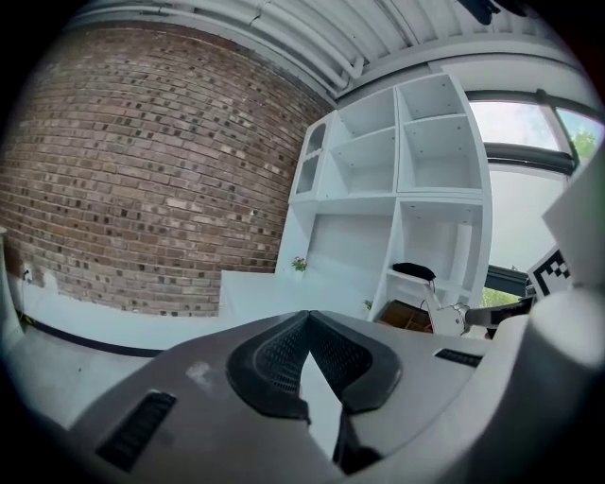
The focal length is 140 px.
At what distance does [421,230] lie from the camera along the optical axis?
1.797 feet

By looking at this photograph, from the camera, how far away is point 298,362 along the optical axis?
0.086m

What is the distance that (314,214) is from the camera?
1.086 metres

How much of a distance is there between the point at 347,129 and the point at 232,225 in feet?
3.259

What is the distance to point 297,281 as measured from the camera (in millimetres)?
929

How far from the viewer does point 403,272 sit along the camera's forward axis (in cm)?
37.4

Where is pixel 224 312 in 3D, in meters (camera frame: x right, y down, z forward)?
(-0.403, 0.352, 0.615)

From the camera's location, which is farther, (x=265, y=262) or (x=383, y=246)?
(x=265, y=262)

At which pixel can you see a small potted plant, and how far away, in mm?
(300, 266), 955 mm

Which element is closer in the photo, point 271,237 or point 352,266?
point 352,266

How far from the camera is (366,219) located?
81.1cm

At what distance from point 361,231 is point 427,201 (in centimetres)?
49.1

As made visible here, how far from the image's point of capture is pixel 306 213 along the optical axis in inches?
41.00

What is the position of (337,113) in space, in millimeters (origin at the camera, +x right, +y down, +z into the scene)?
(207, -819, 721)

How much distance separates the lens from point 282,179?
102.1cm

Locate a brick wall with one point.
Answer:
(142, 169)

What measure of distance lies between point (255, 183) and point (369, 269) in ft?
2.976

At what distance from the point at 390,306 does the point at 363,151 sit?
2.433ft

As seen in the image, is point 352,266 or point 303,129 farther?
point 303,129
